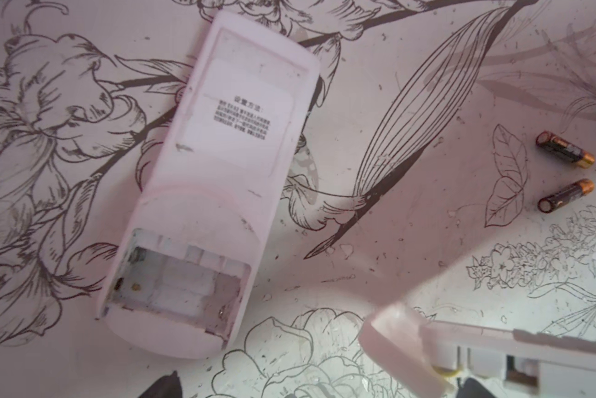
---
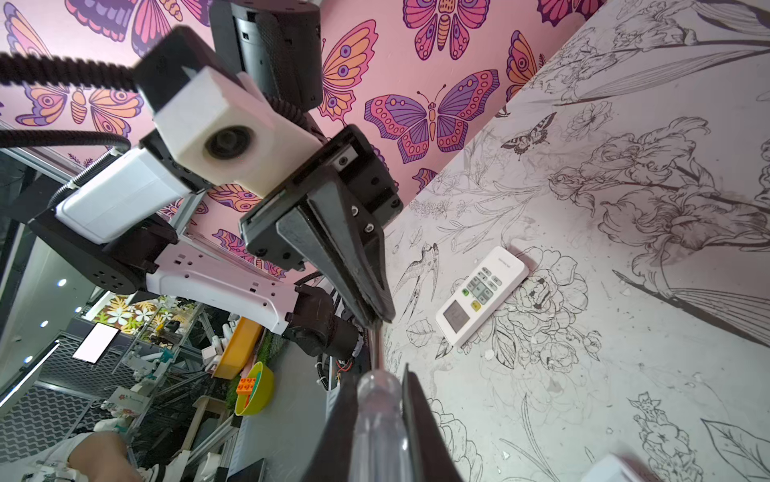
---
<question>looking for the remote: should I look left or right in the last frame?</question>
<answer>Right</answer>
